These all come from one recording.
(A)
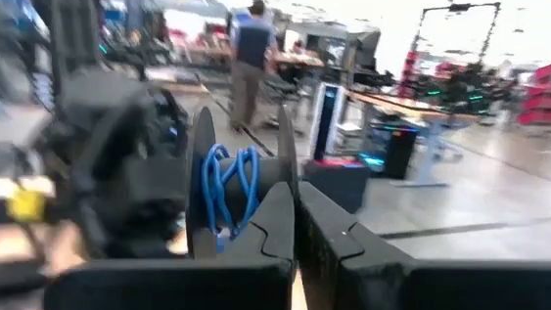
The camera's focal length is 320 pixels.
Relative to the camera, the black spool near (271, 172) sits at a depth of 12 cm.
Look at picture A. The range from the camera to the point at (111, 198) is 23 cm.
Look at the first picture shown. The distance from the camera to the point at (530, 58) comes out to 473 cm.
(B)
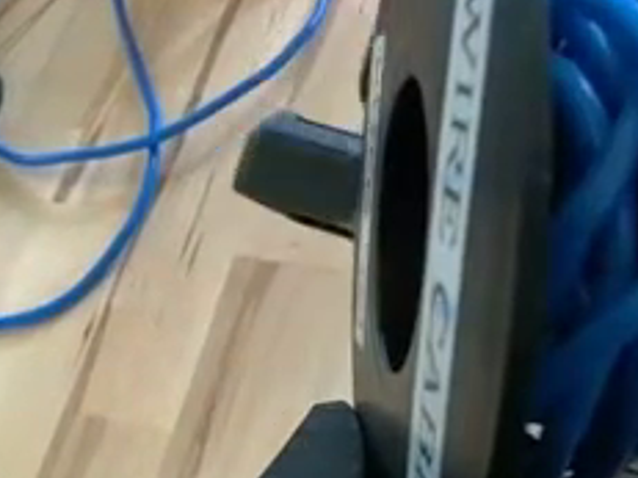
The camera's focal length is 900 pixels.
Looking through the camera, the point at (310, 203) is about 20 cm away.
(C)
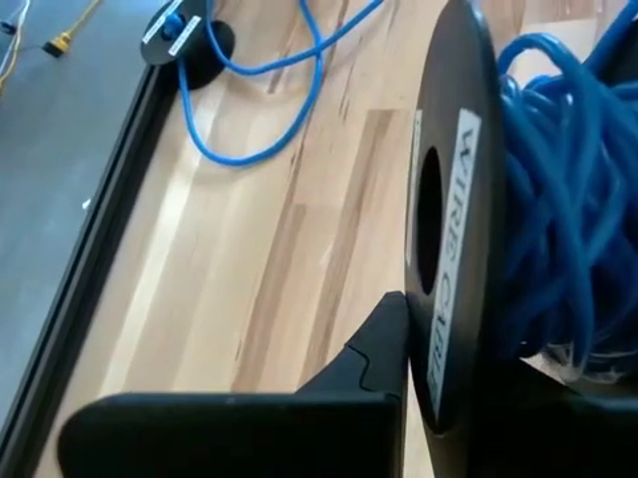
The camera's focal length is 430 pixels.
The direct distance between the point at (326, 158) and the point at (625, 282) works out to 23 cm.
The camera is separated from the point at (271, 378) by 25 cm.
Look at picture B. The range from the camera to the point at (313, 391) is 29 cm.
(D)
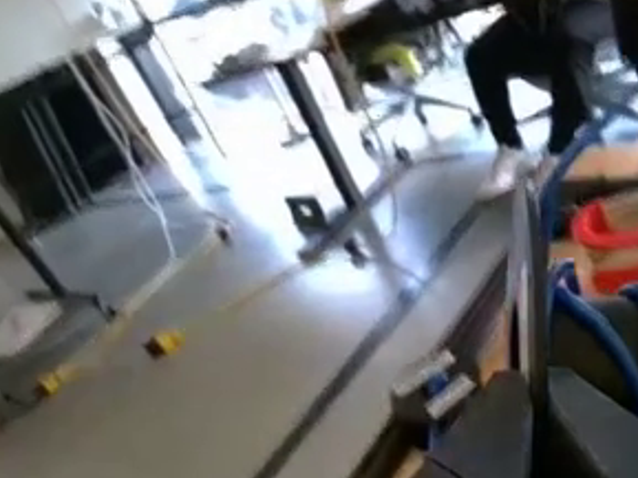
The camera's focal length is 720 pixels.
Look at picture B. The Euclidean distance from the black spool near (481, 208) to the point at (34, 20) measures 41 cm.
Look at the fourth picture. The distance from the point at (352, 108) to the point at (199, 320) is 142 cm.
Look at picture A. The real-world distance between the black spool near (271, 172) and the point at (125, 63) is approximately 219 cm.
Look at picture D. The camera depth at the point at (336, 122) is 388 cm.
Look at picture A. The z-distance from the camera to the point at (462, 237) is 229 cm.
